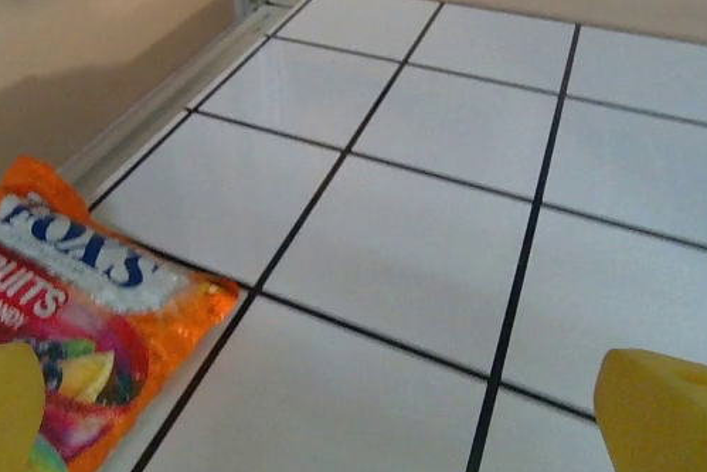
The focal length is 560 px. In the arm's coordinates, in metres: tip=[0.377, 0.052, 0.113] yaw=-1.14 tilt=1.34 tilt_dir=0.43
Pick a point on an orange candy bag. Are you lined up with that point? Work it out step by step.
Orange candy bag: pixel (111, 316)
Going straight down, the gripper lands: below the picture
Error right in the picture ≈ -0.071 m
Error up in the picture ≈ 0.064 m
Picture right, in the arm's axes = (cos(yaw), sin(yaw)) = (cos(-1.14), sin(-1.14)) = (0.418, -0.909)
Picture up, in the arm's axes = (-sin(yaw), cos(yaw)) = (0.909, 0.418)
Move = error right × picture right + error up × picture up = -0.071 × (0.418, -0.909) + 0.064 × (0.909, 0.418) = (0.028, 0.091) m
New position = tip + move = (0.377, 0.052) + (0.028, 0.091) = (0.405, 0.143) m
Distance to move = √(0.028² + 0.091²) = 0.095 m
Lined up (within 0.02 m)? 0.095 ≥ 0.02, so no
